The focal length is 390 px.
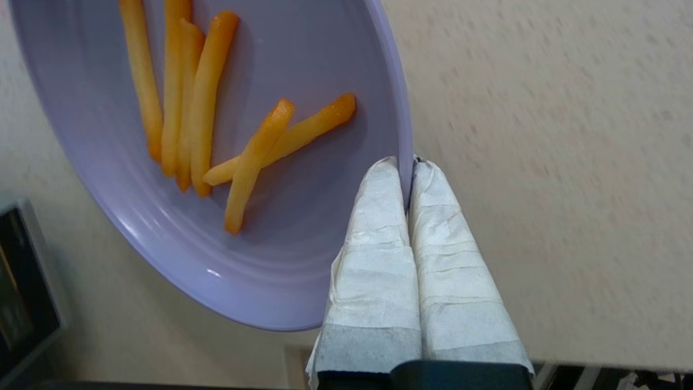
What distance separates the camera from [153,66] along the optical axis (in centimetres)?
22.9

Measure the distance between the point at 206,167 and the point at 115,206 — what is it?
75 millimetres

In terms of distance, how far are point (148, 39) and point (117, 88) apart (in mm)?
42

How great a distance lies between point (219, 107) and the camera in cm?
22.3

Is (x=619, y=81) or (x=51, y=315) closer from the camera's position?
(x=619, y=81)

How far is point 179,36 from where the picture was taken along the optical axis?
208 millimetres

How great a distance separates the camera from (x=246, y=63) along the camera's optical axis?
0.667 ft

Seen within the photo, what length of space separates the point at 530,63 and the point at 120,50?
0.232 m

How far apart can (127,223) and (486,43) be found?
242 mm

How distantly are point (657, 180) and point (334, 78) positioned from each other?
7.58 inches

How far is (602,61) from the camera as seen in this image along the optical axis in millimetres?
195

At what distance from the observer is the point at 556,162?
22.1 cm

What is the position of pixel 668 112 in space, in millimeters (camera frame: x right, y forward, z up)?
(172, 199, 44)

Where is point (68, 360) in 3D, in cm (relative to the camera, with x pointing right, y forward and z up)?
(-25.7, 37.2, -15.3)

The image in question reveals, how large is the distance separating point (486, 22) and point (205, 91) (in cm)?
15.1

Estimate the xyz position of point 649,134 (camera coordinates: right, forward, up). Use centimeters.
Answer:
(16.6, 20.5, 3.3)

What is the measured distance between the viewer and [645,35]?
0.187 meters

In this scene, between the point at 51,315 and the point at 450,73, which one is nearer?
the point at 450,73

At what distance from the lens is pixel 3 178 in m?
0.300

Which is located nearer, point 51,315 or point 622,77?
point 622,77

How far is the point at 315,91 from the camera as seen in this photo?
0.187m
